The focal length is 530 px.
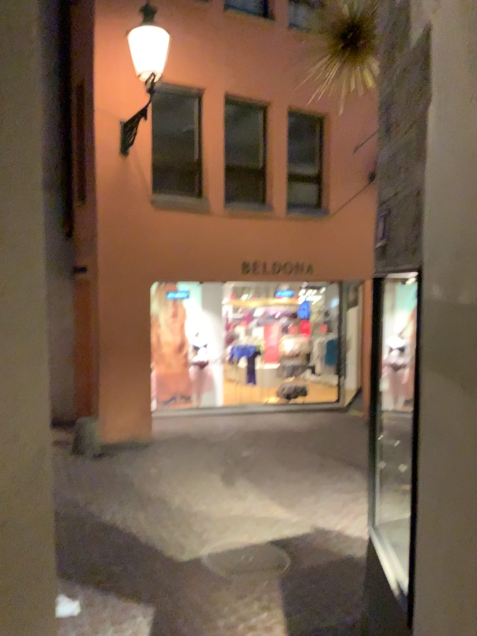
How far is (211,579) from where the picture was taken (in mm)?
3812

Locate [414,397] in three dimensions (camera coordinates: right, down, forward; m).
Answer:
(0.66, 0.32, 1.97)

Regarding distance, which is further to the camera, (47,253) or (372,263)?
(372,263)

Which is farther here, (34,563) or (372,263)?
(372,263)

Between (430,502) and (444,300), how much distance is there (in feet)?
2.27

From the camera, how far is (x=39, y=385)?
5.43ft

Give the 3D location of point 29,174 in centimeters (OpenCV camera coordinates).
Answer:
(-62, -41, 160)

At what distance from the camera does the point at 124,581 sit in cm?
369

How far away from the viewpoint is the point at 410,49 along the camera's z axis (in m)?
2.15

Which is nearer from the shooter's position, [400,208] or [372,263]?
[400,208]

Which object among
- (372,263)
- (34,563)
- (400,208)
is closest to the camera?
(34,563)

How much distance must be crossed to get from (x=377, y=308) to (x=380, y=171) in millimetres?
730

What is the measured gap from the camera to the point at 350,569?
4.03 meters

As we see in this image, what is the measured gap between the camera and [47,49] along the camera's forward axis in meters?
1.72

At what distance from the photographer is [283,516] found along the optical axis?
493 centimetres

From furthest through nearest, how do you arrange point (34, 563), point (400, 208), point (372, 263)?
point (372, 263)
point (400, 208)
point (34, 563)

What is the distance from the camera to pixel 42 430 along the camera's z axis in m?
1.69

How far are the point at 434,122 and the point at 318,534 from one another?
3865mm

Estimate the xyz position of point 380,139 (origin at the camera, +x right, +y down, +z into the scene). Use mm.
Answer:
(693, -835, 2574)

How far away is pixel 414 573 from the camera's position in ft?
6.32

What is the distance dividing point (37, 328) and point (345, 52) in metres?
3.31

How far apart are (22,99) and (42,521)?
1.31 meters

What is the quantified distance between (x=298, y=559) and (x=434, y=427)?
9.25 ft
